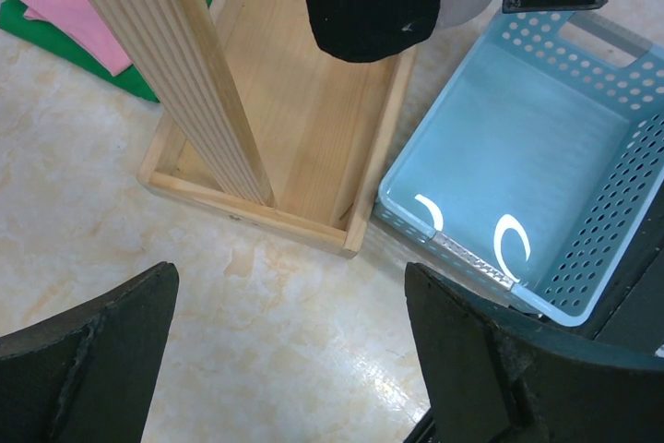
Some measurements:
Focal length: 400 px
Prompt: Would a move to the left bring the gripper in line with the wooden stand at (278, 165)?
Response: yep

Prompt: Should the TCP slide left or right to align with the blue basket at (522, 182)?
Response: Right, that's it.

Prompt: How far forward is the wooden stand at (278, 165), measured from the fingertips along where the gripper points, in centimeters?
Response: 25.9 centimeters or so.

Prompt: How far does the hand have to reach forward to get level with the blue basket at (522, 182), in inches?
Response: 9.5 inches ahead.

